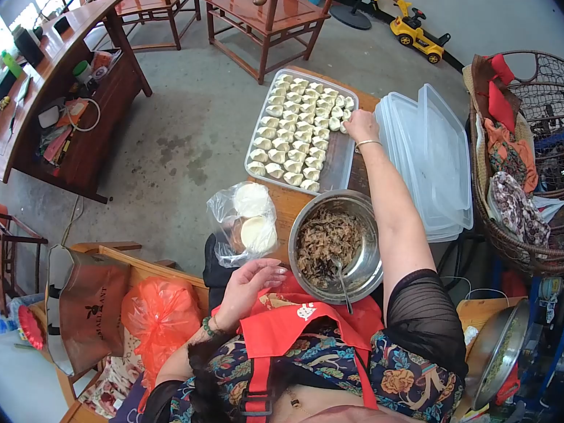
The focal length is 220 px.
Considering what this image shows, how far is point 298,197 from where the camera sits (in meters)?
0.549

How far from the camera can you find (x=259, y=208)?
0.456 m

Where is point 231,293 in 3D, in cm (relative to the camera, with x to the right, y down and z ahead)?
(-8.4, 13.6, 34.9)

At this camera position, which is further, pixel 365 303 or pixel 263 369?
pixel 365 303

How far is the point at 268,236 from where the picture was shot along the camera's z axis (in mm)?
453

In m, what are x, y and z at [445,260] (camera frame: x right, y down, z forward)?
(1.214, 0.367, 1.313)

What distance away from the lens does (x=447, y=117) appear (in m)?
0.583

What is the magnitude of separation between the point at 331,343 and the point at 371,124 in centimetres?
46.8

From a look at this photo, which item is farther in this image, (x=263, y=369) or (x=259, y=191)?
(x=259, y=191)

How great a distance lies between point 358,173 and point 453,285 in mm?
1498

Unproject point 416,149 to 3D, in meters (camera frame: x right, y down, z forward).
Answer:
(0.331, -0.150, 0.462)

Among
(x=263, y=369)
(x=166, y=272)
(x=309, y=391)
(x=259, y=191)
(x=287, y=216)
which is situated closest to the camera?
(x=309, y=391)

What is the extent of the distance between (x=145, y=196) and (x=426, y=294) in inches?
47.20

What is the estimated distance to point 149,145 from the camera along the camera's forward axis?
103.8 cm

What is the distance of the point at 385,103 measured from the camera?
0.525 m

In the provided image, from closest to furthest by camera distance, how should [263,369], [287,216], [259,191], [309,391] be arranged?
1. [309,391]
2. [263,369]
3. [259,191]
4. [287,216]

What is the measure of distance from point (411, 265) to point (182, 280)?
58.6 cm

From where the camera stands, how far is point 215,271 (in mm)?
552

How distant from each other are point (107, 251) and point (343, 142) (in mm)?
832

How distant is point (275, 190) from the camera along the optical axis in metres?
0.543

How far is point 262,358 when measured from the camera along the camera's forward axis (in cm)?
24.4

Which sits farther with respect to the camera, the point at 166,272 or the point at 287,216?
the point at 166,272

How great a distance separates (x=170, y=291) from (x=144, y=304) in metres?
0.090
